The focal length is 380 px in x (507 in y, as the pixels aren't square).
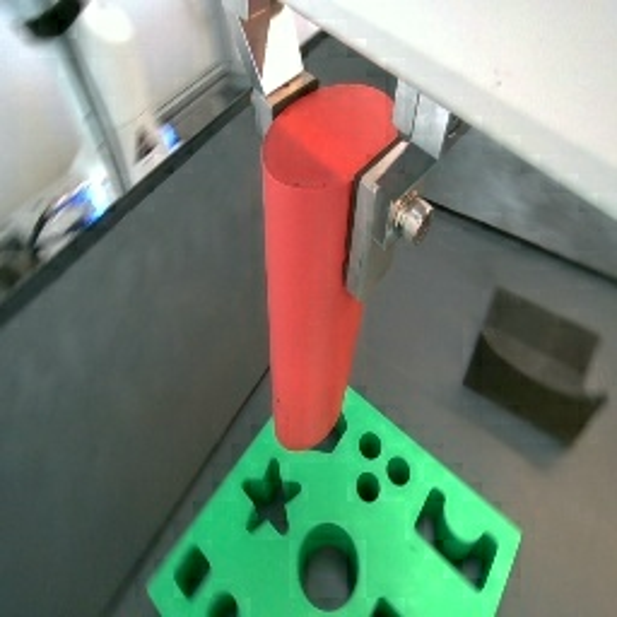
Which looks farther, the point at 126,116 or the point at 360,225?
the point at 126,116

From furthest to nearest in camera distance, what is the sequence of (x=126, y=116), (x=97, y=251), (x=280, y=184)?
(x=126, y=116)
(x=97, y=251)
(x=280, y=184)

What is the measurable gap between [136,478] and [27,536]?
3.59 inches

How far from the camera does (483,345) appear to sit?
405mm

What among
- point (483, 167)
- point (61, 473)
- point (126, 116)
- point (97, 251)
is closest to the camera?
point (61, 473)

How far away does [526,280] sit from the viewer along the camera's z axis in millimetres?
529

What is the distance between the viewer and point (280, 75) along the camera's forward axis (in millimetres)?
137

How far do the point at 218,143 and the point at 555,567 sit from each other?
19.38 inches

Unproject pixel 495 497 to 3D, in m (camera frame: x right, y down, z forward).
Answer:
(0.199, 0.144, 0.385)

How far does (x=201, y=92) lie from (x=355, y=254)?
1.001 m

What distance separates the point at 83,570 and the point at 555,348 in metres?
0.540

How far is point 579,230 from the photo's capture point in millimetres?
528

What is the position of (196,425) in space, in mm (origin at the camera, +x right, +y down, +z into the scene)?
(-117, 95, 420)

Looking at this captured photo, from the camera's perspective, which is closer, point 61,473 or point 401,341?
point 61,473

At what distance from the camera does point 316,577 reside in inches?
14.00

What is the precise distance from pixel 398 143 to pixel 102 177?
0.576m

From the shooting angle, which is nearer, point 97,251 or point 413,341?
point 97,251

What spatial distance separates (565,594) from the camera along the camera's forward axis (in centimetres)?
33.9

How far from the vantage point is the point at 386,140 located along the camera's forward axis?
0.127 metres

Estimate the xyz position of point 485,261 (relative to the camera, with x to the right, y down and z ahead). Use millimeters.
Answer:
(272, -55, 554)

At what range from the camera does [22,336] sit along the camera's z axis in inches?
13.23

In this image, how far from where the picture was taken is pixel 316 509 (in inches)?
13.49
